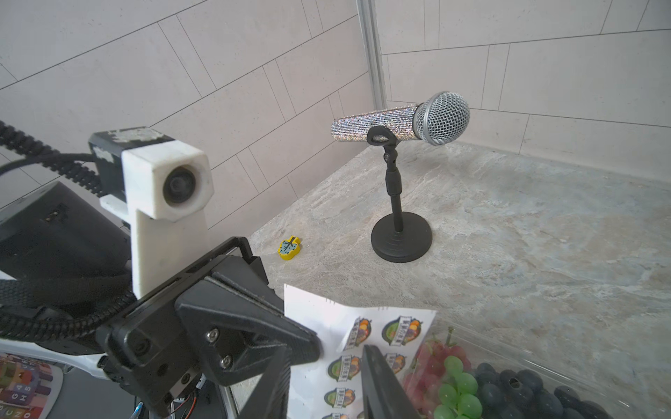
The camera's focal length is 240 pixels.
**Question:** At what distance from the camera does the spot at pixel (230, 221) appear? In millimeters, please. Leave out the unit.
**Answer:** 668

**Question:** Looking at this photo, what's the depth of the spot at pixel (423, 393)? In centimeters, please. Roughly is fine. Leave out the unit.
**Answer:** 26

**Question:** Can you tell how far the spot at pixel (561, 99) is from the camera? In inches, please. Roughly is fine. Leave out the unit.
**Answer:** 17

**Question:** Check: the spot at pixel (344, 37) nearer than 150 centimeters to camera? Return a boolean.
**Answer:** True

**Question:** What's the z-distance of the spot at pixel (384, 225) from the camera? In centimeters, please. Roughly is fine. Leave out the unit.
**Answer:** 48

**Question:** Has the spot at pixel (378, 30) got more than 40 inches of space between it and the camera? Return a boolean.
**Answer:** False

